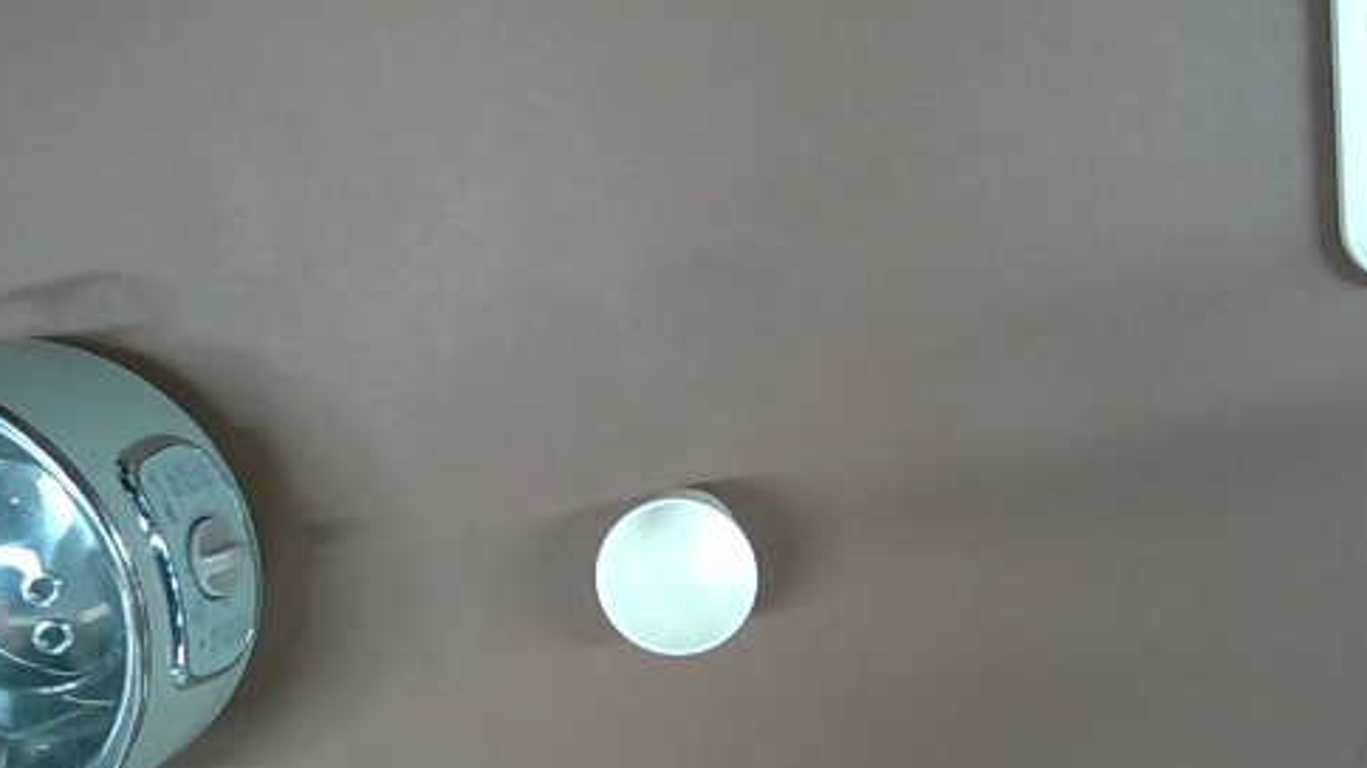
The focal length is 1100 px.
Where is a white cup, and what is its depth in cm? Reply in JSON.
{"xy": [676, 563], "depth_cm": 53.2}
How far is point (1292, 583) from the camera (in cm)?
59.3
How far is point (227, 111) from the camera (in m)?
0.574
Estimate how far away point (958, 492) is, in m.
0.593
